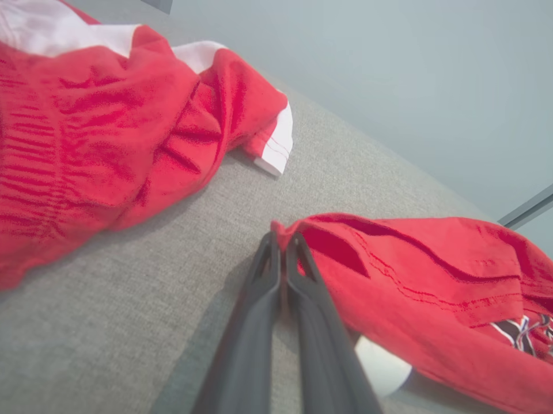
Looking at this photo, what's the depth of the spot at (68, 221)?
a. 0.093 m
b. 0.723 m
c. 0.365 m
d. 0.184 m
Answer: a. 0.093 m
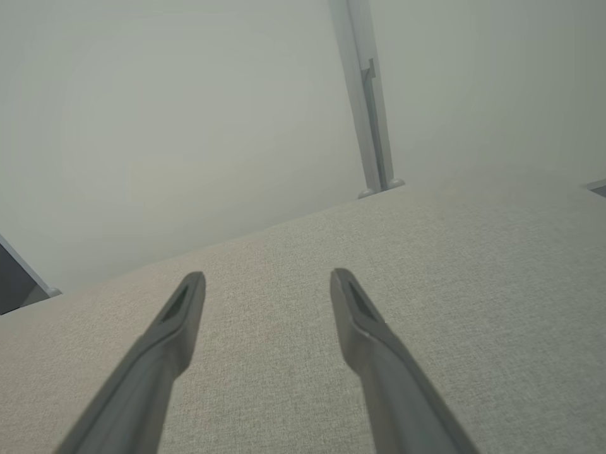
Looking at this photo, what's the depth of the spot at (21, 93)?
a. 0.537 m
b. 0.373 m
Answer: a. 0.537 m
